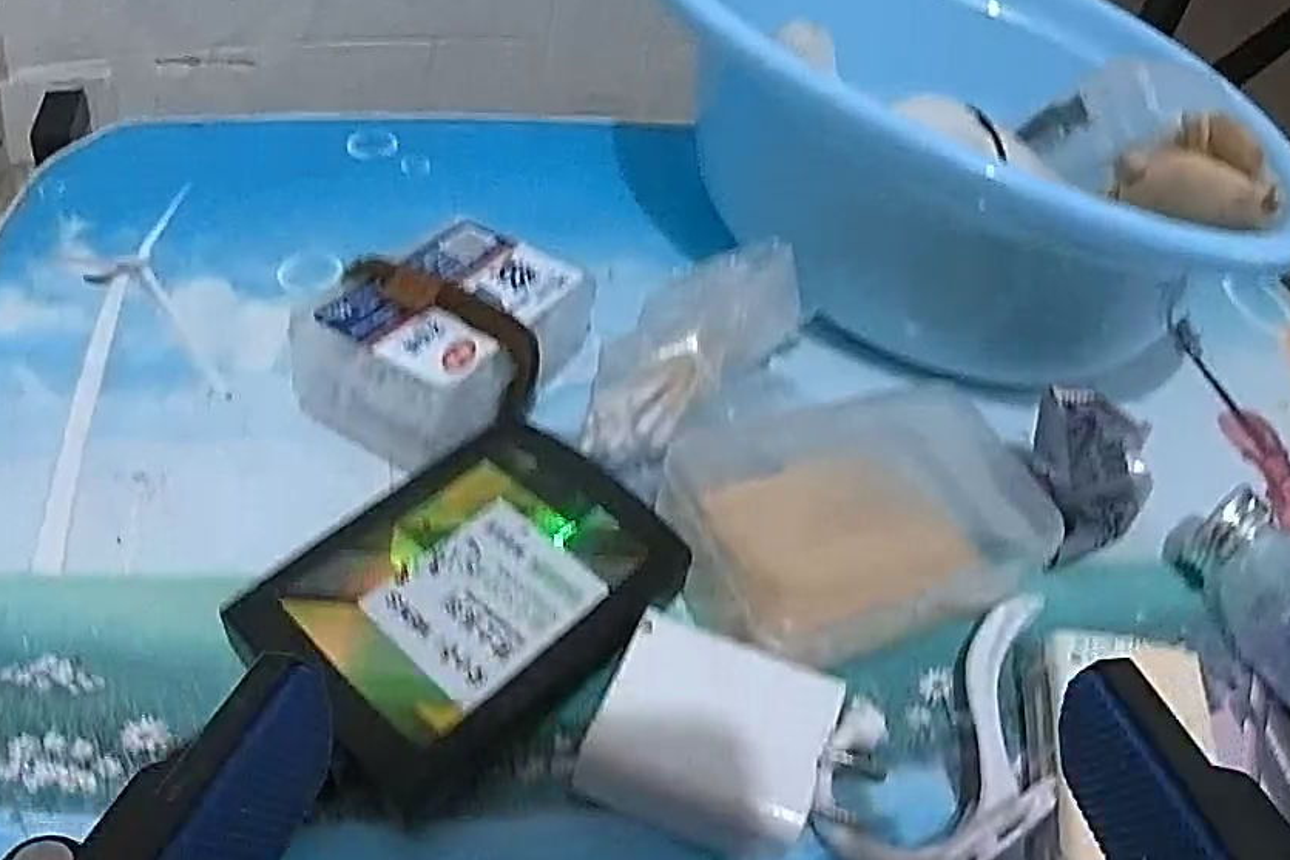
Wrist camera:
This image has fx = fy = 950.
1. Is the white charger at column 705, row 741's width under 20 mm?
no
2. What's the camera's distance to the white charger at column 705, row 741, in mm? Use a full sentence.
From the lens, the white charger at column 705, row 741 is about 172 mm away.
